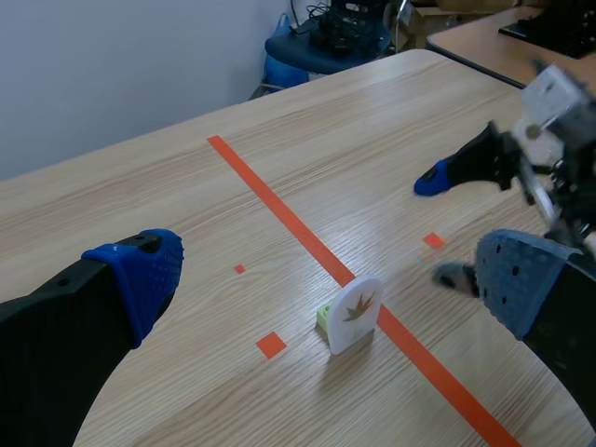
**Question:** how far between pixel (304, 179) and pixel (556, 361)
I need it in inches. Just the number.
**Answer:** 16.2

**Question:** How far is pixel (423, 55) away from pixel (328, 431)? I need it in inches. Just the number.
**Answer:** 29.5

**Question:** Where along the depth axis is pixel (570, 53), counting from the camera? I need it in inches. Just the number.
**Answer:** 30.7

**Question:** How far is pixel (570, 53) from pixel (266, 41)? I need it in inches. Just the number.
**Answer:** 45.1

**Question:** What distance separates pixel (423, 55) from the camera? I need it in inches. Just the number.
**Answer:** 30.0

